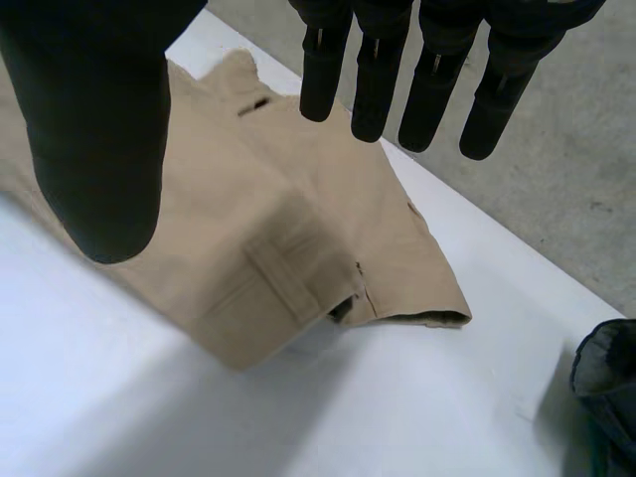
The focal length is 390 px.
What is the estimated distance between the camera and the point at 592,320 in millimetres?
522

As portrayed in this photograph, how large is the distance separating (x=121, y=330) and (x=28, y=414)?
0.181 ft

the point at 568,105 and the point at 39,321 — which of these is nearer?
the point at 39,321

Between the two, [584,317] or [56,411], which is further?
[584,317]

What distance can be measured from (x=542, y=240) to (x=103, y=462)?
65.0cm

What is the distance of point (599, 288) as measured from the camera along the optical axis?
0.60 meters

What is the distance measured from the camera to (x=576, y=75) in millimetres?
534

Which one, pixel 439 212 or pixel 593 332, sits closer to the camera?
pixel 593 332

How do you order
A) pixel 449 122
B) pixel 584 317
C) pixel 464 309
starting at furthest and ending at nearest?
pixel 449 122 → pixel 584 317 → pixel 464 309

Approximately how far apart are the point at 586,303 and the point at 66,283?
63.9 centimetres

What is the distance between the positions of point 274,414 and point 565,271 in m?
0.58

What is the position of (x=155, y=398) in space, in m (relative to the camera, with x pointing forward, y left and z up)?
(0.198, 0.081, -0.083)

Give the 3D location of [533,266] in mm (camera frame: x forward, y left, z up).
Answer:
(567, -319, -46)

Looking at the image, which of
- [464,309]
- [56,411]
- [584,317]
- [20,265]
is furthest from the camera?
[584,317]

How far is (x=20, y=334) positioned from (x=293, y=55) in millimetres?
681

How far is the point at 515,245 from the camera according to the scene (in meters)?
0.60

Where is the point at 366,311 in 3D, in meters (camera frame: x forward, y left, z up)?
(0.308, -0.041, -0.060)

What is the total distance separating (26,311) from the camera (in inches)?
7.91

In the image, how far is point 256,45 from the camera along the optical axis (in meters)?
0.77

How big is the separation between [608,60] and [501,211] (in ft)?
0.80

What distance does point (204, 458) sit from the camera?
0.618 ft

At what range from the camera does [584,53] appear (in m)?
0.52

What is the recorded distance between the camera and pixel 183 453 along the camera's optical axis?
0.610ft
